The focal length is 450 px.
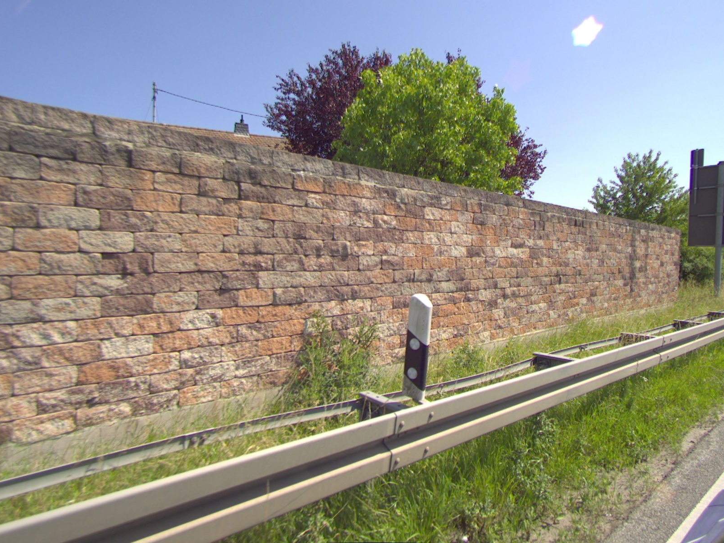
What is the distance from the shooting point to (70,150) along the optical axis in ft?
10.2

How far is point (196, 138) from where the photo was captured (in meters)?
3.67

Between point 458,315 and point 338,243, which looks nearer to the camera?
point 338,243

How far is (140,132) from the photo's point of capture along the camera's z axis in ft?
11.2

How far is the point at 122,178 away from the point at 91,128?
364 millimetres

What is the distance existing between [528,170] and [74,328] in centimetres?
959

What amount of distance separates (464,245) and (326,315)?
2432 millimetres

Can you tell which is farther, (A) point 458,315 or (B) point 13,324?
(A) point 458,315

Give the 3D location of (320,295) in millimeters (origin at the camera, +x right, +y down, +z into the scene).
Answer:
(-423, 234, 4591)

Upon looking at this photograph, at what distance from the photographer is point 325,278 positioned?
4.60 metres

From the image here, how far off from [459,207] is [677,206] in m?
21.7

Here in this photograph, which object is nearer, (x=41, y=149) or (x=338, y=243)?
(x=41, y=149)

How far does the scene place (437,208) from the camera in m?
5.73

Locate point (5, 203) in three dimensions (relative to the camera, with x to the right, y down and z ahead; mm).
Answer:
(-2255, -412, 2918)

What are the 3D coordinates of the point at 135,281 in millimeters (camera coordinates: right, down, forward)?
(-1694, 69, 3418)

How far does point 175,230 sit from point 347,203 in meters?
1.79

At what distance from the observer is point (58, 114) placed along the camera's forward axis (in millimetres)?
3080

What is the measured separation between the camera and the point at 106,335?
10.9ft

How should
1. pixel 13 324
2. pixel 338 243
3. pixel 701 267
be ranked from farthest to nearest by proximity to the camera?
pixel 701 267, pixel 338 243, pixel 13 324

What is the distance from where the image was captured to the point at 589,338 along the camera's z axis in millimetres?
6843

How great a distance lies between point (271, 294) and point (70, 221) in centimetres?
166

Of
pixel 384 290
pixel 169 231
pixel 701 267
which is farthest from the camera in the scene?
pixel 701 267

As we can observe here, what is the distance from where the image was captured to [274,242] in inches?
166
